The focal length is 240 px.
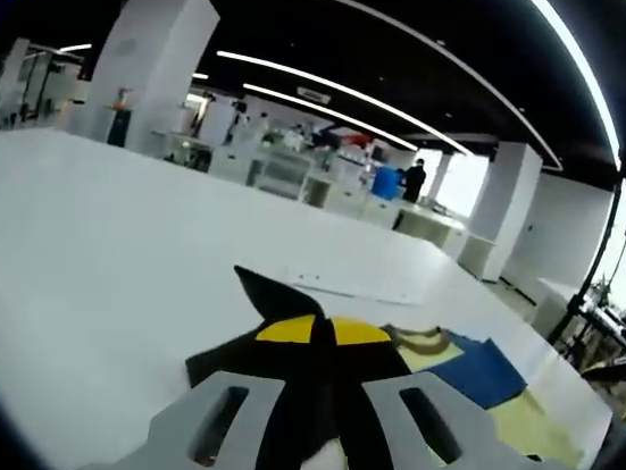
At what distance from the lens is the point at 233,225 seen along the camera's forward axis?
0.551 meters

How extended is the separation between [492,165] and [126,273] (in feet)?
17.560

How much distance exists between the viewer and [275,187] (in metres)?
2.248

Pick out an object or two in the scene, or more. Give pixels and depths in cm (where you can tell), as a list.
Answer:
- grey sleeve (257,288)
- blue sleeve (473,372): 27.7 cm
- strip (350,285): 47.2 cm

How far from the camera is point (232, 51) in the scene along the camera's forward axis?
3796 millimetres

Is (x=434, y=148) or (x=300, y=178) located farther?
(x=434, y=148)

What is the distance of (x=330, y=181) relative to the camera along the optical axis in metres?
2.374

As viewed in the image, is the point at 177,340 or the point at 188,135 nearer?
the point at 177,340

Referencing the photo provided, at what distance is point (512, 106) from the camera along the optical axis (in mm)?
2104

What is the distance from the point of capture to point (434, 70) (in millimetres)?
2548

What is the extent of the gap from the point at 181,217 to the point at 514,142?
17.091 ft

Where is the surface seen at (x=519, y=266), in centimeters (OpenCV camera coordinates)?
(413.7, 75.2, 350.0)

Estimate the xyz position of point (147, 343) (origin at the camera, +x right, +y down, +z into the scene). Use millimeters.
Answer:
(-173, 118, 189)

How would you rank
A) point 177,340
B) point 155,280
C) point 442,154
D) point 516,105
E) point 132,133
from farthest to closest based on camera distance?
point 442,154 > point 516,105 > point 132,133 > point 155,280 > point 177,340

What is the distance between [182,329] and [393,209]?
2.499 metres

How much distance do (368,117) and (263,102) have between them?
2.703 meters

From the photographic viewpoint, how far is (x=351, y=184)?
2.414 meters

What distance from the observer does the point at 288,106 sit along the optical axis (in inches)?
211.89
